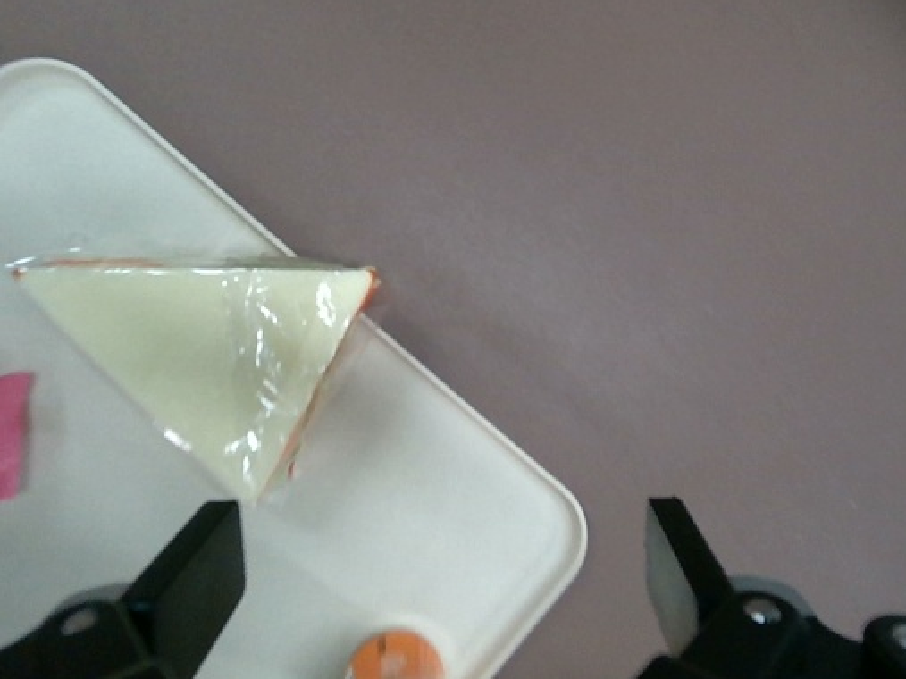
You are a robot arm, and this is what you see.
Quick one: is the sandwich near 209,358 leftward of the tool tip?
yes

Is the orange-lidded cup near 397,669 sitting left or right of the fingertips? Answer in a sentence.
I'm going with left.

Robot, how far forward along the gripper's axis is the orange-lidded cup near 397,669 from your fingertips in centimeters? Tell me briefly.
Around 16.4 cm forward.

How far does the TCP still need to travel forward to reach the level of the tray near 451,449 in centimeters? Tell me briefly.
20.0 cm in the pointing direction.

Compute the distance along the gripper's forward axis from the finger tips to the sandwich near 209,358. Measure in centimeters. Answer in a sentence.
That'd be 14.7 cm.

For the hand to aim right at the orange-lidded cup near 397,669, up or down according to its camera? Tell me briefly.
Direction: down.

